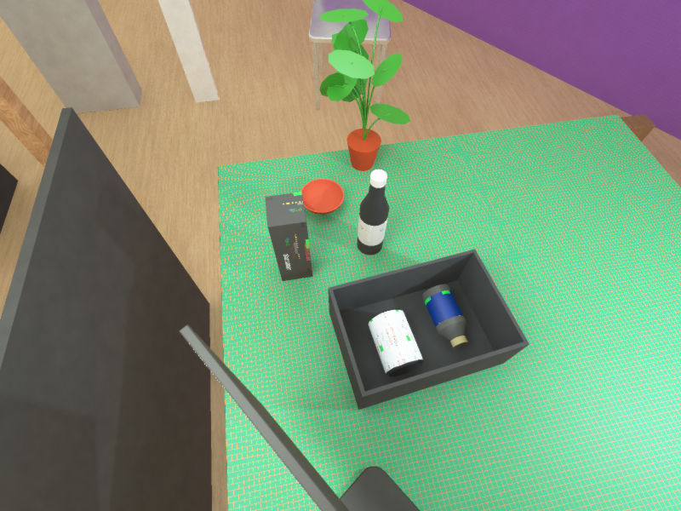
**Question:** Guess how far the box at 289,235 is from the lens.
**Answer:** 69.3 cm.

**Question:** How far into the scene is the can at 395,342, counting from the camera?
**Answer:** 68.8 cm.

**Question:** distance from camera to the bottle at 446,314?
**Answer:** 73.4 cm.

**Question:** What distance separates pixel 364,77 from the camera?
**Answer:** 74.2 cm.

**Question:** Guess how far pixel 190,450 is from the lens.
**Answer:** 118.5 cm.

**Question:** I want to know how far pixel 515,322 is from the camera.
**Answer:** 66.4 cm.

